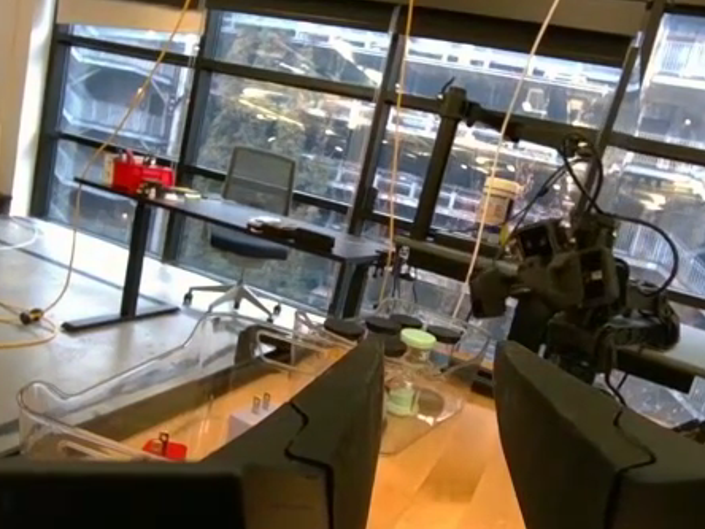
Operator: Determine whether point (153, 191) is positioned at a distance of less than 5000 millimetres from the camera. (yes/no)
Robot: Yes.
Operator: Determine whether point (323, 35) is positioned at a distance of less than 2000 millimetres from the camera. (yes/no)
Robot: No.
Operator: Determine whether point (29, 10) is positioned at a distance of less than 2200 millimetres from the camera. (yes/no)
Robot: No.
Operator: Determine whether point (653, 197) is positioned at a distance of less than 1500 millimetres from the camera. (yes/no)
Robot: No.
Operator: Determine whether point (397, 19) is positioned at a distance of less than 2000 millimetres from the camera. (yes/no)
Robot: No.
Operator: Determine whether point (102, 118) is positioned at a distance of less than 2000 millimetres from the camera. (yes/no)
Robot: No.
